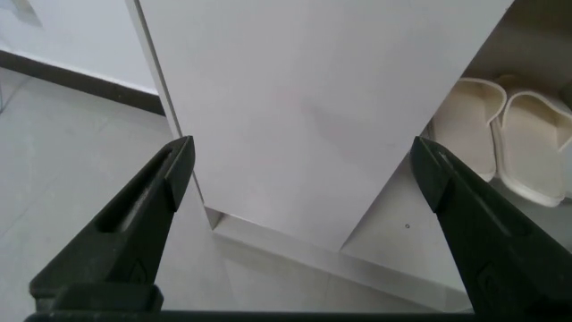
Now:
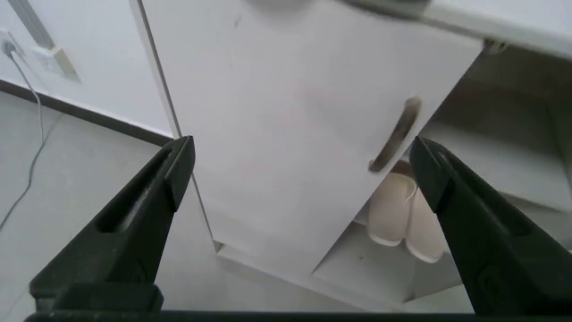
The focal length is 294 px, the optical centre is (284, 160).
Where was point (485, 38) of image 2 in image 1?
out of view
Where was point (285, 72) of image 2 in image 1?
out of view
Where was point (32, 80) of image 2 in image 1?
out of view
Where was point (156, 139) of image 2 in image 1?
[139, 99]
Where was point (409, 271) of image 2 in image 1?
hidden
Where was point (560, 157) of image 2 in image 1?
out of view
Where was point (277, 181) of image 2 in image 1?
[297, 15]
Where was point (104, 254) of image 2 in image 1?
on the gripper
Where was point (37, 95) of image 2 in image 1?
out of view
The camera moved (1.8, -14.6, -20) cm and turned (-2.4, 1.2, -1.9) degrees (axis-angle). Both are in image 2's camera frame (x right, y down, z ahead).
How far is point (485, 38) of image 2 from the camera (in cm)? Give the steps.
In image 1: out of view, so can't triangulate
Depth ≈ 19.8 cm
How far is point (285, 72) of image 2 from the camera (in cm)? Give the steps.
In image 1: out of view, so can't triangulate
Depth ≈ 26.6 cm
